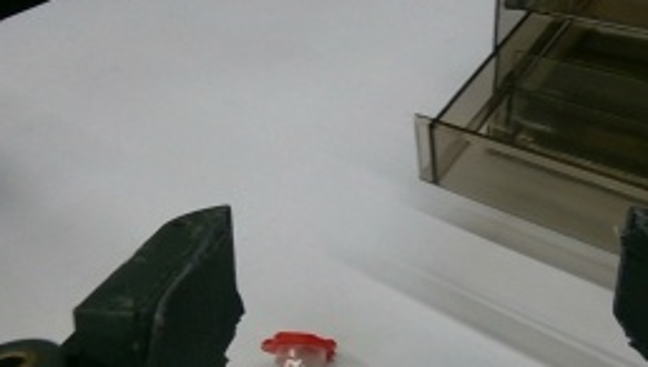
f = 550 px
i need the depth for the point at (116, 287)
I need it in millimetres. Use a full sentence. The estimated depth of the point at (116, 287) from the camera is 69 mm.
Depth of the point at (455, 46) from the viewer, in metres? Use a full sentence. The distance from the camera to the point at (455, 46) is 0.334 m.
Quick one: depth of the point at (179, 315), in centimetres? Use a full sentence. Measured from the camera, the point at (179, 315) is 7.0 cm away.
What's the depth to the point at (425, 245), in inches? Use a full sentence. The point at (425, 245) lies at roughly 8.5 in from the camera.
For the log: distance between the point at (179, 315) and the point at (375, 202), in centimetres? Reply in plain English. Straight-line distance, the point at (179, 315) to the point at (375, 202): 17.5 cm.
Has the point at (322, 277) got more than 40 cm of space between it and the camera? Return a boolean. False
